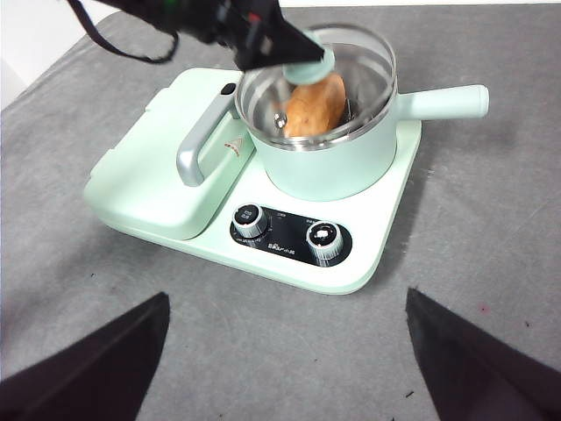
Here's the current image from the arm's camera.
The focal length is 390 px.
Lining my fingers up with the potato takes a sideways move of 0.026 meters to the right.
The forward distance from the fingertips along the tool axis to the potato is 0.296 meters.
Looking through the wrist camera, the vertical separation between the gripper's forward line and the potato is 0.026 meters up.
